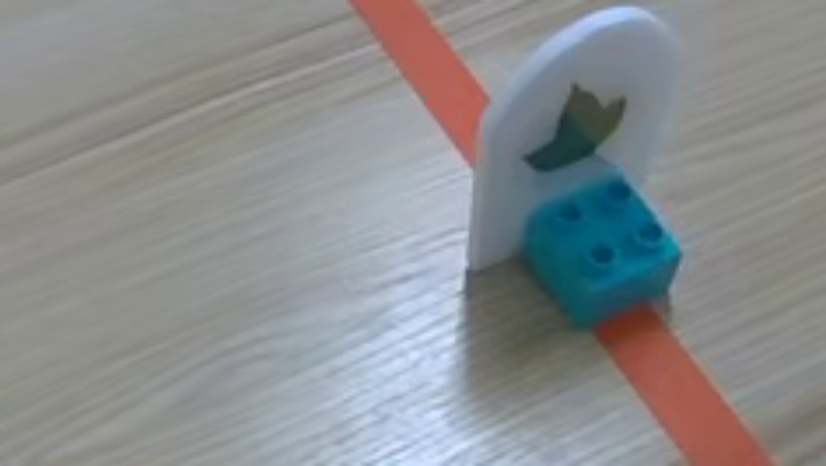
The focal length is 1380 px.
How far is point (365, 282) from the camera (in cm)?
40.4
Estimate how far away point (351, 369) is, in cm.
38.8
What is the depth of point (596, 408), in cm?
38.0
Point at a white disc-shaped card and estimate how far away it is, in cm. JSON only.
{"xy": [589, 106], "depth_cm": 36.0}
